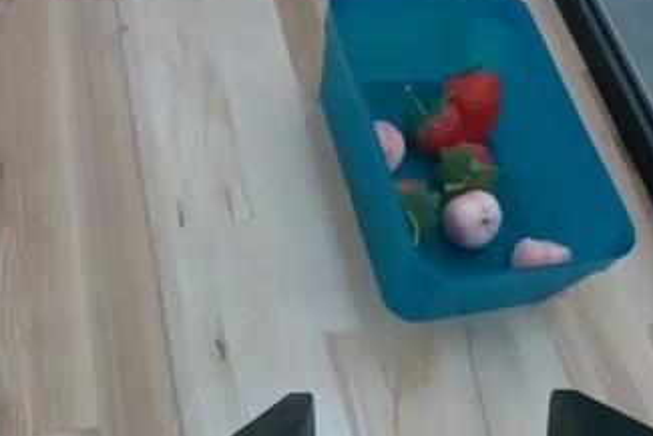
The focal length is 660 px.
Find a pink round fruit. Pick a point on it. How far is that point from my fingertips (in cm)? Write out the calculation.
Where the fingertips would meet: at (438, 414), depth ≈ 10.9 cm
Pink round fruit: at (475, 215), depth ≈ 36.1 cm
Forward = object depth - fingertip depth = 36.1 - 10.9 = 25.2 cm
Right of the fingertips ≈ 4.5 cm
Down from the fingertips ≈ -6.6 cm
Total distance = sqrt(forward^2 + right^2 + down^2) = sqrt(25.2^2 + 4.5^2 + (-6.6)^2) = 26.4 cm
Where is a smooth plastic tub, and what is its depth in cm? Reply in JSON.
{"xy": [412, 35], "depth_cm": 39.7}
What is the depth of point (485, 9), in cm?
39.6
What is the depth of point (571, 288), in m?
0.393
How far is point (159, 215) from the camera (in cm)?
34.0
